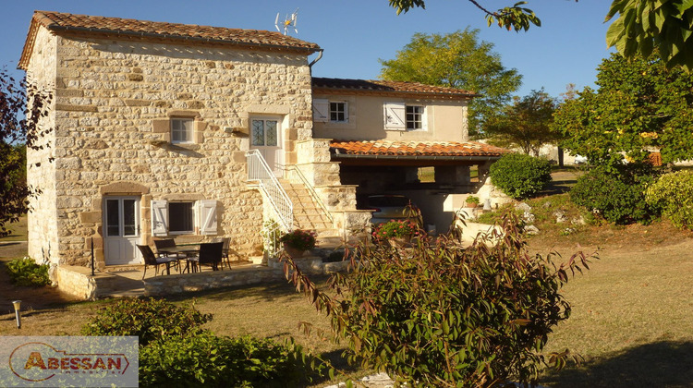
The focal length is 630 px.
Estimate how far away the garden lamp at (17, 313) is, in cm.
871.1
